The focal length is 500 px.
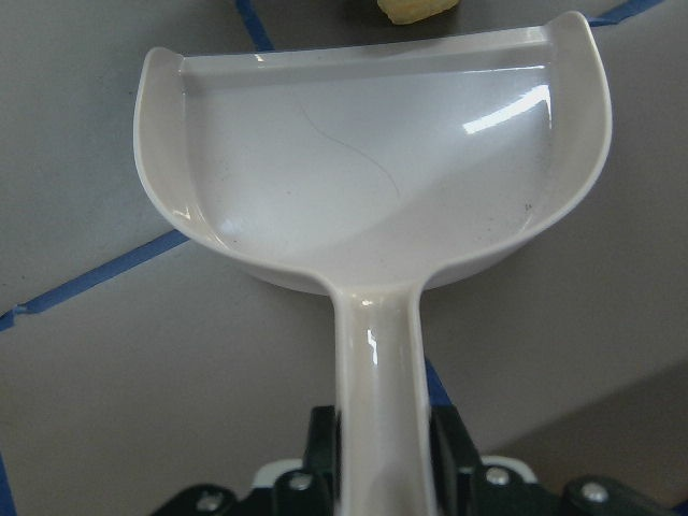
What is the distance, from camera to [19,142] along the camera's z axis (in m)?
0.32

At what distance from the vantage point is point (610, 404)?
0.24 metres

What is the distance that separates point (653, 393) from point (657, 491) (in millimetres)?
44

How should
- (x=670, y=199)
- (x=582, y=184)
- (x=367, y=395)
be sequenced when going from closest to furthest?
(x=367, y=395), (x=582, y=184), (x=670, y=199)

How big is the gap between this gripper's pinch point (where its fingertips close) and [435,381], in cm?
9.9

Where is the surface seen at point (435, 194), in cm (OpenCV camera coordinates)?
(4.7, -3.3, 26.0)

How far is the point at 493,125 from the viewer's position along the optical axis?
0.26 meters

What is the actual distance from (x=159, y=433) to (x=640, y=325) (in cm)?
25.3

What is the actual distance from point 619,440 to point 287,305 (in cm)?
17.7

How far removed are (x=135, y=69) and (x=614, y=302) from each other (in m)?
0.31

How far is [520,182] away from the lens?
0.25m

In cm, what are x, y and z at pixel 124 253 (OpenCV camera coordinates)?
(-13.0, -0.3, 29.2)

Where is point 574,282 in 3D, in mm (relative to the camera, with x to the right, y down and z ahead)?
(116, 12, 255)

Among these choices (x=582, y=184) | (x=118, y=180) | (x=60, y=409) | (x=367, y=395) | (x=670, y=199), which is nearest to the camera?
(x=367, y=395)

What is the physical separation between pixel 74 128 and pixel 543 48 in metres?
0.28

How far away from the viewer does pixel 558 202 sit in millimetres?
225

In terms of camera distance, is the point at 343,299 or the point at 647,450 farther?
the point at 647,450

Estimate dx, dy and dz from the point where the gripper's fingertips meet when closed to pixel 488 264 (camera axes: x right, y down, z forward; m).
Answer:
(0.051, -0.055, 0.061)

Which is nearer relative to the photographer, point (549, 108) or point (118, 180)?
point (549, 108)

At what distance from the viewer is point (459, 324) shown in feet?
0.85

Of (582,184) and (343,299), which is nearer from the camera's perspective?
(343,299)

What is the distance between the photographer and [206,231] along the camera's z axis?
25.4cm

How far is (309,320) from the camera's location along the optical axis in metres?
0.27

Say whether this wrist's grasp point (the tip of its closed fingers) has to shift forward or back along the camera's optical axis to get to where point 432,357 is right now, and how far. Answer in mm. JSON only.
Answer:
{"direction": "forward", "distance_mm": 96}

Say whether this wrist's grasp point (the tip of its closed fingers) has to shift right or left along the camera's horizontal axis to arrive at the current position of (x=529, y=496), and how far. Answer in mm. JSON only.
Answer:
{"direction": "right", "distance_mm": 28}

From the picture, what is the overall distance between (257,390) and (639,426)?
0.619ft

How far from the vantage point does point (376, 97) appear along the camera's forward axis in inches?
10.84
